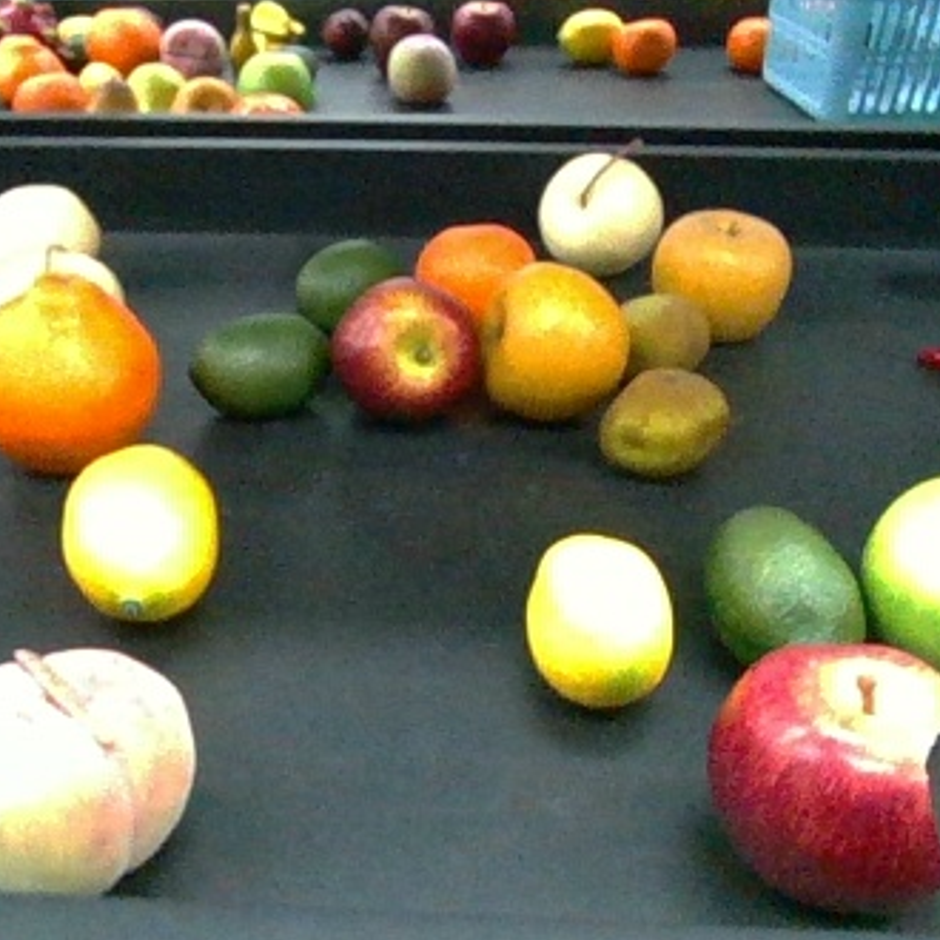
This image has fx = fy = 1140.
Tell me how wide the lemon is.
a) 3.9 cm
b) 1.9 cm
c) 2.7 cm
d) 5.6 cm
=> d) 5.6 cm
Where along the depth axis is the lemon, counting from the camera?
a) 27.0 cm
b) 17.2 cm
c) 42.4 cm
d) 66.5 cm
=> c) 42.4 cm
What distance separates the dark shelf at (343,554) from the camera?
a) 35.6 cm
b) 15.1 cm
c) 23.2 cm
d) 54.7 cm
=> d) 54.7 cm
